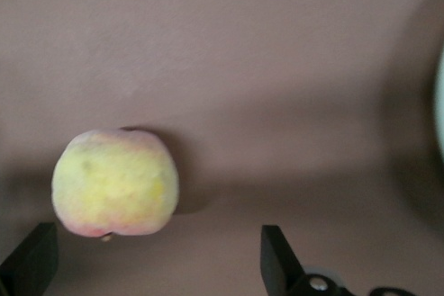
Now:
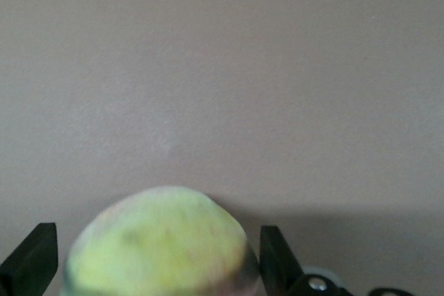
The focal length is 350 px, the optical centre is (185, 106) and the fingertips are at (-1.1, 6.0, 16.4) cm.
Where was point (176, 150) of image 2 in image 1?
[136, 95]
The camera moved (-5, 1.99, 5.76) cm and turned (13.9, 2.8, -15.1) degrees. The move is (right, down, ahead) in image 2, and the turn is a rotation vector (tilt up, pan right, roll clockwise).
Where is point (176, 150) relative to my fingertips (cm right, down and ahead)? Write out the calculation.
Same point in image 1: (136, 95)
Lens distortion: small
With the camera's turn undone = (136, 95) rotated by (-13.9, -2.8, 15.1) degrees = (111, 165)
Disparity in x = 111 - 176 = -65 px
Pixels from centre = 111 - 185 = -74 px
Depth = (focal length × move right - pixels from centre × move ahead) / disparity = (350 × (-5) - (-74) × 5.76) / (-65) = (-1750 - (-426.24)) / (-65) = -1323.76 / (-65) = 20.4 cm
Right of the camera = (x - centre x) × depth / focal length = (176 - 185) × 20.4 / 350 = -0.5 cm
Down from the camera = (y - centre y) × depth / focal length = (150 - 106) × 20.4 / 350 = 2.6 cm
From the fingertips = (right, down, depth) - fingertips = (-0.5, 2.6, 20.4) - (-1.1, 6.0, 16.4) = (0.6, -3.4, 4.0) cm
If I closed now, would that point be between the fingertips? no
